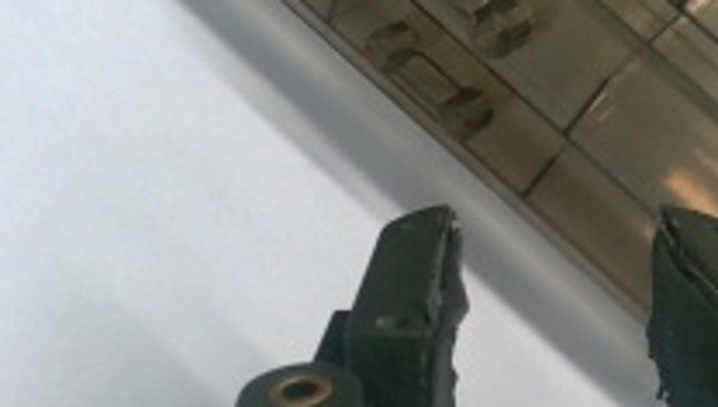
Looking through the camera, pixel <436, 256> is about 3.5 in away.
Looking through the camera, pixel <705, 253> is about 3.2 in away.
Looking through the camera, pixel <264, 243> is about 6.7 in away.
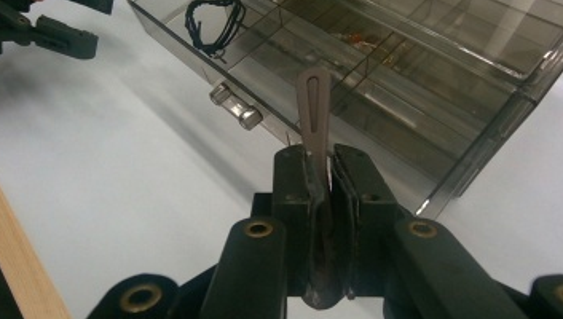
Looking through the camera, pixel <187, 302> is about 2.4 in away.
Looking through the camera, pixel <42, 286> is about 9.8 in away.
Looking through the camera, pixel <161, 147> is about 11.2 in away.
